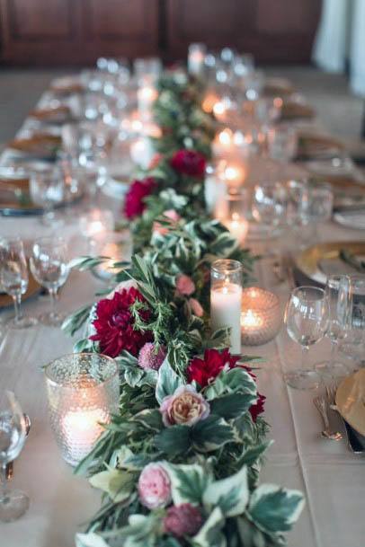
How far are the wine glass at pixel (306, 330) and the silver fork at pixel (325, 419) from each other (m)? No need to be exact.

I'd say 0.16 metres.

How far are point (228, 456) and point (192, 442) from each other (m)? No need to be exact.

I'd say 0.06 metres.

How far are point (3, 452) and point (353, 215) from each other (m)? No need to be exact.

I'd say 1.45 metres.

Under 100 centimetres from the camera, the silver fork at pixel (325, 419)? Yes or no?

no

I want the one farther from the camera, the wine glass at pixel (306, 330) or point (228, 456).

The wine glass at pixel (306, 330) is further.

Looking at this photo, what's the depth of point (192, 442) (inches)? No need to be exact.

Its depth is about 63 inches.

